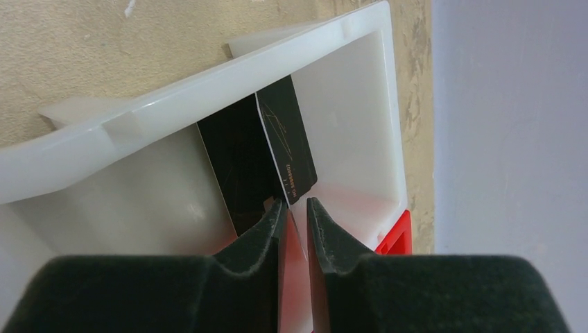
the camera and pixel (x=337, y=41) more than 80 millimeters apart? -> yes
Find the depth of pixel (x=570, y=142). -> 338 millimeters
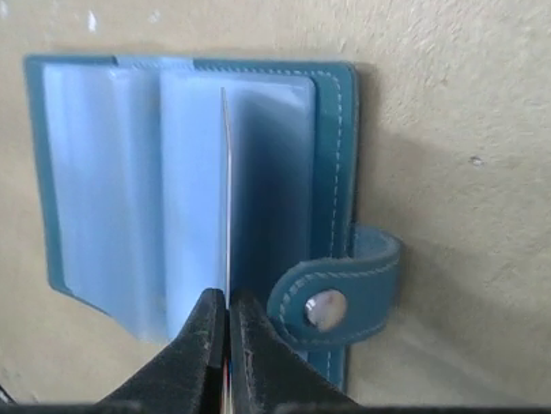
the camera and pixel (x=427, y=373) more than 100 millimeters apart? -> yes
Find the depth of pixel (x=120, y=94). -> 202 millimeters
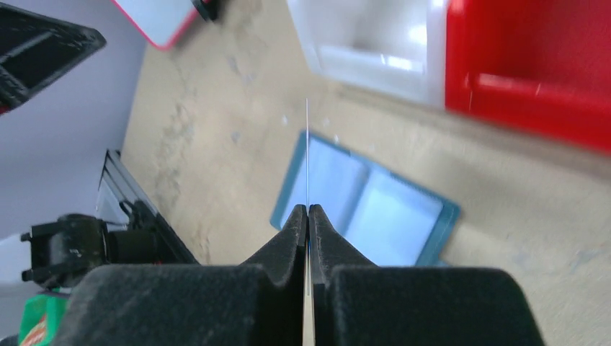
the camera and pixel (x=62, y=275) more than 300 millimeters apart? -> yes
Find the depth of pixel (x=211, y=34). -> 428 millimeters
